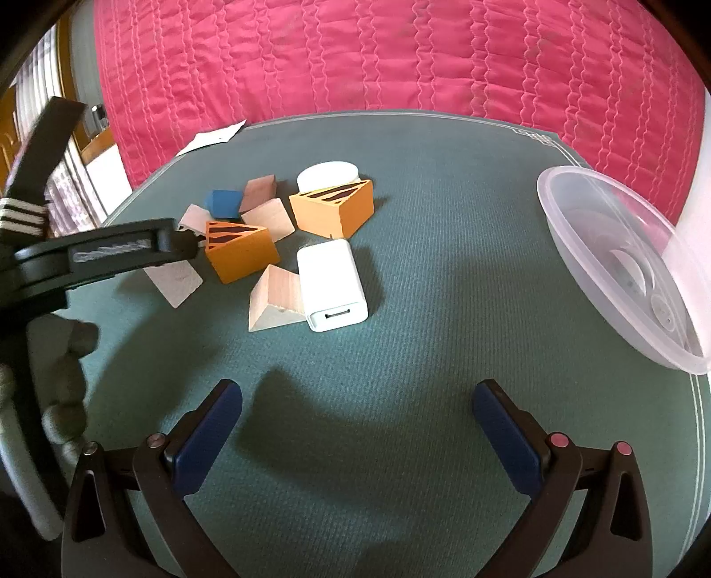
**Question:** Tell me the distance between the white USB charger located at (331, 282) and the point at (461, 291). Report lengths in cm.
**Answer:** 7 cm.

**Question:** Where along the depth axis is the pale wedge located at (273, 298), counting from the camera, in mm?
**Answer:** 135 mm.

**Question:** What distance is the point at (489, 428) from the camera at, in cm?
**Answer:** 9 cm.

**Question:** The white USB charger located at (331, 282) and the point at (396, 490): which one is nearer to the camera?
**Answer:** The point at (396, 490).

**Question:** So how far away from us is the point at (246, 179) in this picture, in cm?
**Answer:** 27 cm.

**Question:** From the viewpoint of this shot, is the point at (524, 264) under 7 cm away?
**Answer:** No.

